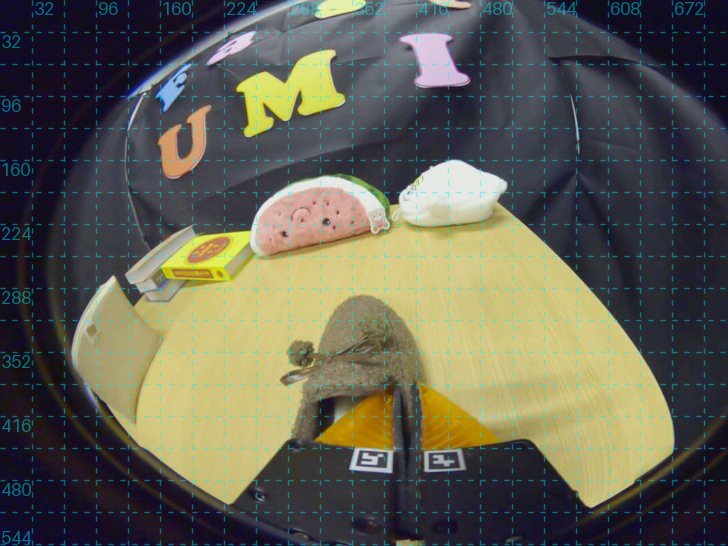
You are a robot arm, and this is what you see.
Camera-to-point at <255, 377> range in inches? About 8.8 inches from the camera.
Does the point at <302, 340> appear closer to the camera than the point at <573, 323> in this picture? no
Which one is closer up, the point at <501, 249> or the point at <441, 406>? The point at <441, 406>.
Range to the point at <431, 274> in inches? 11.6 inches, roughly.
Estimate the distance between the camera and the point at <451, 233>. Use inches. The depth is 14.7 inches.
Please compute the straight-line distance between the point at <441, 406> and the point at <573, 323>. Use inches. Straight line: 7.0 inches.
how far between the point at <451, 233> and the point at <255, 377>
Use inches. About 14.4 inches, straight-line.
